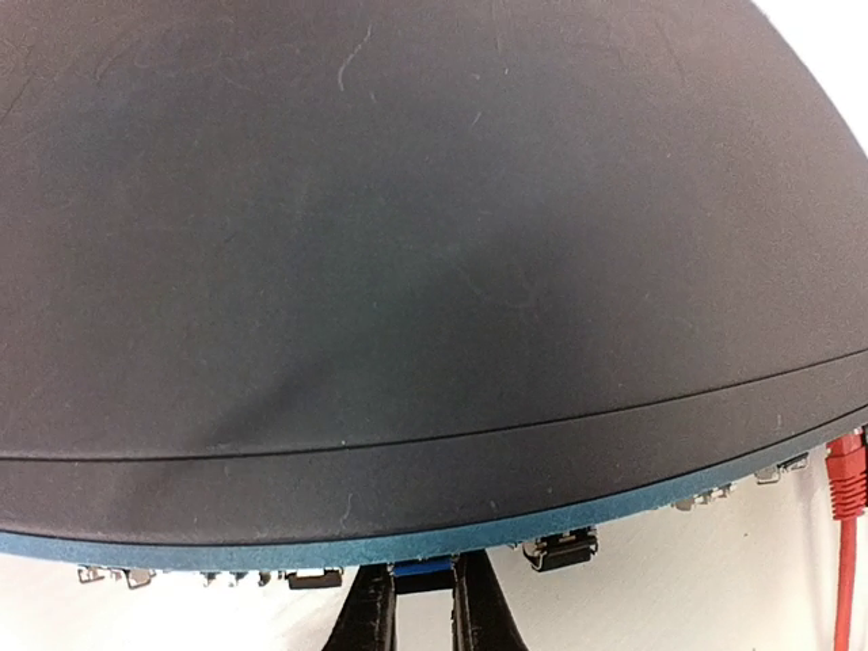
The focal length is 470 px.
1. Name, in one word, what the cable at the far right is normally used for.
Networking
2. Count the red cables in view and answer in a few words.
One red cable
3. Is 2.7cm more than the distance from the fingertips to the blue plug at pixel x=421, y=568? Write 1 for yes and 0 for no.
1
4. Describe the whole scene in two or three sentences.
A large, dark, scuffed surface fills most of the view, with a blue strip along its curved lower edge. Small metal and black connectors line that edge above a pale surface, and a red cable is attached at the right. Black gripper fingers reach in from the bottom around a small blue and black part.
